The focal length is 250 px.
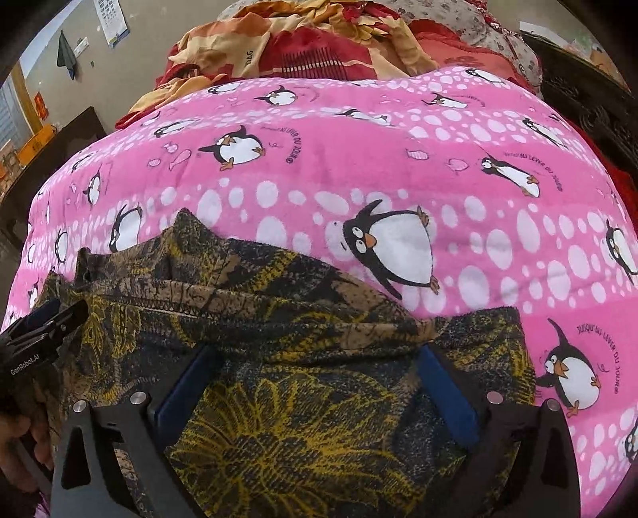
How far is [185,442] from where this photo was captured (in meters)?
0.078

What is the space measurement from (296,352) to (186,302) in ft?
0.200

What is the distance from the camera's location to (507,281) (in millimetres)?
102

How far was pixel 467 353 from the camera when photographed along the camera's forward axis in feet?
0.286

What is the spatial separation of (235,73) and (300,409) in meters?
0.633

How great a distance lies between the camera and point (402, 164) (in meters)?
0.127

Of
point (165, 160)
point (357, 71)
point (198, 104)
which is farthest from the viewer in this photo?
point (357, 71)

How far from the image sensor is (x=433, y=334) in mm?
90

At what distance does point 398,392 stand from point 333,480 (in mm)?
46

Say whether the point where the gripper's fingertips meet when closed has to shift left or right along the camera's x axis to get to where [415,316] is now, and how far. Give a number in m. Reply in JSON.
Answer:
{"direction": "right", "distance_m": 0.044}

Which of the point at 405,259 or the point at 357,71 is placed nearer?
the point at 405,259

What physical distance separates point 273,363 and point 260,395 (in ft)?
0.051

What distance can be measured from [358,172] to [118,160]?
23.4 centimetres

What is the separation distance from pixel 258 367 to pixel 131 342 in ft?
0.273

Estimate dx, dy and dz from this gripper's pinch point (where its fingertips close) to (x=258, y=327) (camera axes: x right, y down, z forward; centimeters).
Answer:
(-2.5, -1.4, -2.9)

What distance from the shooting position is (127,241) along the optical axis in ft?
0.461

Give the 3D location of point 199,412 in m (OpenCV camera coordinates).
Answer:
(-0.053, 0.064, 0.091)

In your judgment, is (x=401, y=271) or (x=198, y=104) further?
(x=198, y=104)

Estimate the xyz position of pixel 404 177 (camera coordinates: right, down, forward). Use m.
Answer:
(0.050, -0.054, 0.125)

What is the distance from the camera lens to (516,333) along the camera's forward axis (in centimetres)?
8.1

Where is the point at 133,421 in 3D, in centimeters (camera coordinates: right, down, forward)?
(-5.6, 4.5, 4.9)

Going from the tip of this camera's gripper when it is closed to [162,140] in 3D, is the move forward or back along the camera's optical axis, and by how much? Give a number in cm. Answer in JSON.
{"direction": "forward", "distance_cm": 3.5}

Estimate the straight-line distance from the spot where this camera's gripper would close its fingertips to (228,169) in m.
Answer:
0.113

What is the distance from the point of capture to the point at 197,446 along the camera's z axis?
0.260 feet

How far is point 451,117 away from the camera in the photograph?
165 millimetres

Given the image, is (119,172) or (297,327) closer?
(297,327)

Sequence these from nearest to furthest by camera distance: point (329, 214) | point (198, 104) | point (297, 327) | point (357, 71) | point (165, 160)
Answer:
point (297, 327)
point (329, 214)
point (165, 160)
point (198, 104)
point (357, 71)
